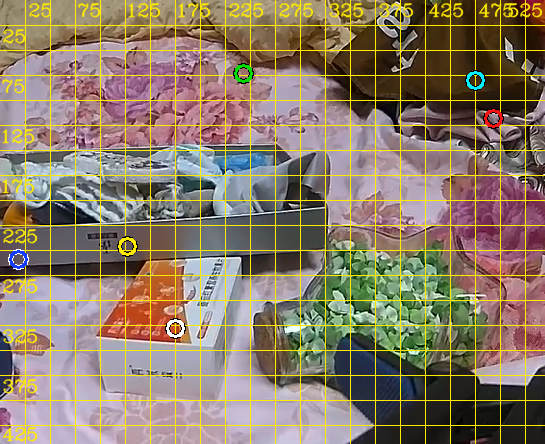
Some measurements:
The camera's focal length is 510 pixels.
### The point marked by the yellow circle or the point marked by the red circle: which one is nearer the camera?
The point marked by the yellow circle.

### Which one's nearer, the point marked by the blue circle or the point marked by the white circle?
The point marked by the white circle.

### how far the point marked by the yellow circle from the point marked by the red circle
~44.4 cm.

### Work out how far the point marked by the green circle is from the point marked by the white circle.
~55.4 cm.

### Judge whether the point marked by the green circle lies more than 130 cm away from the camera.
No.

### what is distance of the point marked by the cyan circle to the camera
~57.1 cm.

